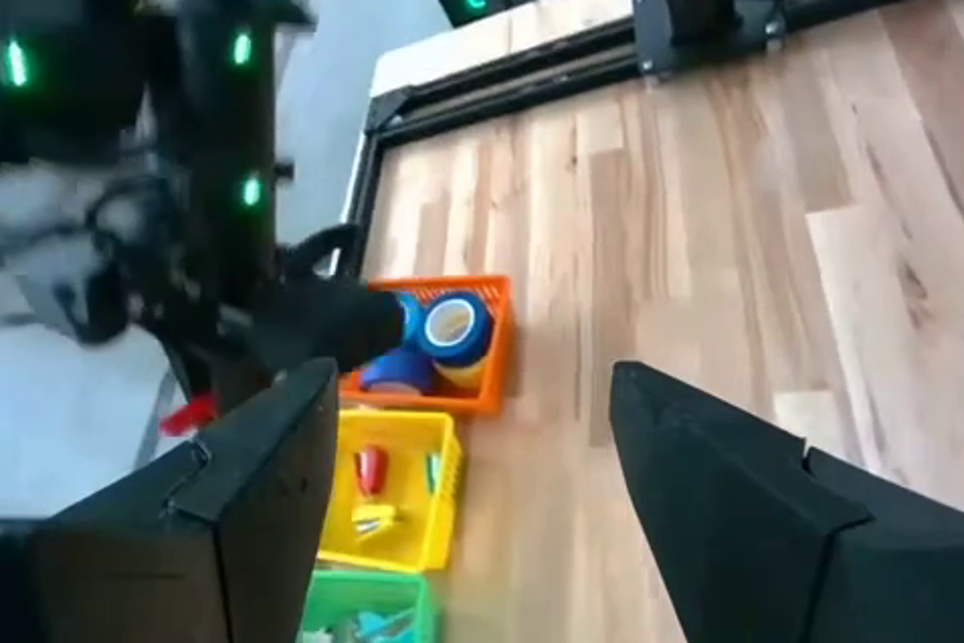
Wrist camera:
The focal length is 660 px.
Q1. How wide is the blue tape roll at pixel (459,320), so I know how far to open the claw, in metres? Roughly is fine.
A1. About 0.06 metres, judging by the image.

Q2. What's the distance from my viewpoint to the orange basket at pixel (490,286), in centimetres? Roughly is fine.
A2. It's 54 centimetres away.

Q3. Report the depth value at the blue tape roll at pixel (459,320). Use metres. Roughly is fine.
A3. Looks like 0.54 metres.

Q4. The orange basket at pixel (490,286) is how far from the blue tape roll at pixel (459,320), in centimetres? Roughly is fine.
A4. Just about 4 centimetres.

